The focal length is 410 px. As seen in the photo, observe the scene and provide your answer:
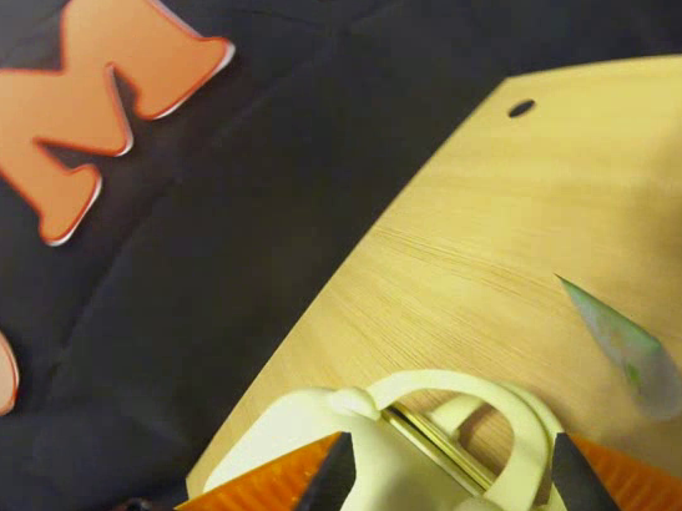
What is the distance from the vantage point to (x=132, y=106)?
0.455 meters

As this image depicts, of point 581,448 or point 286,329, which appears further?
point 286,329

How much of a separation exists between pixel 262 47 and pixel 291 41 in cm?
4.5

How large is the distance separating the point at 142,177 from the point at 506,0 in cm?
76.4

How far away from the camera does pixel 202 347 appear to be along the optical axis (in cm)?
61.8

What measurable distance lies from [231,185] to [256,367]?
34.0cm

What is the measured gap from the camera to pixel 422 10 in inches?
22.73

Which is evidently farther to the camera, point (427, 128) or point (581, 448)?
point (427, 128)

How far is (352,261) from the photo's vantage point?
64.8 cm

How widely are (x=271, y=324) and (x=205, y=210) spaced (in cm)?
23.3

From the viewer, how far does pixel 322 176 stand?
23.61 inches

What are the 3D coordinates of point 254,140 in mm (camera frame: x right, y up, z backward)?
(-131, 185, -547)

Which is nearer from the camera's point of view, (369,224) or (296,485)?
(296,485)

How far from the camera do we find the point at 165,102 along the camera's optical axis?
1.550ft

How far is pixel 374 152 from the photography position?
0.623 m

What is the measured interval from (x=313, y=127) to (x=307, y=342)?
0.365m

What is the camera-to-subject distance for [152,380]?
59.5cm

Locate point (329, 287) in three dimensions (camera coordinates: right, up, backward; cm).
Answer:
(-1.9, -5.8, -65.0)

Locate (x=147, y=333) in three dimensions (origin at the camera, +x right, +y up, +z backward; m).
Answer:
(-0.317, -0.131, -0.578)

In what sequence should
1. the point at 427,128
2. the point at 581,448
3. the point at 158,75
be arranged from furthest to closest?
the point at 427,128
the point at 158,75
the point at 581,448

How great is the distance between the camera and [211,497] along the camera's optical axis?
9.3cm

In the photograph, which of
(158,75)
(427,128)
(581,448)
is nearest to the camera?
(581,448)

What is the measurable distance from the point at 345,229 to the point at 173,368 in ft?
1.280
